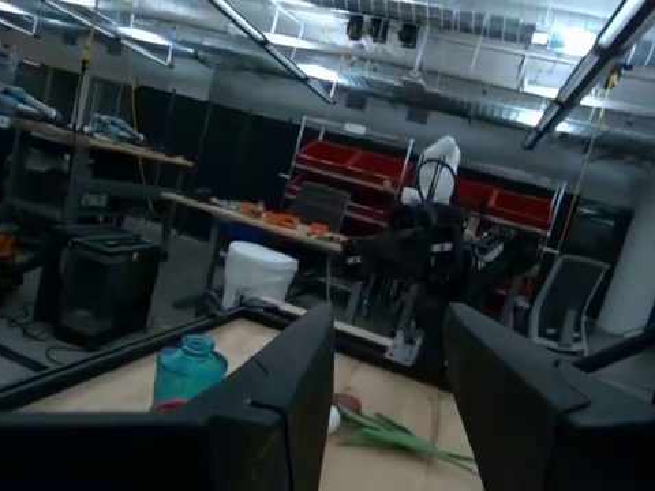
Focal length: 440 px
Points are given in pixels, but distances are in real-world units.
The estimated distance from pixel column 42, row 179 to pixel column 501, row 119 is 410 cm.
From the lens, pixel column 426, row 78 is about 427 cm away.
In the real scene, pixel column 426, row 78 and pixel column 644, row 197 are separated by 237 cm, point to point.
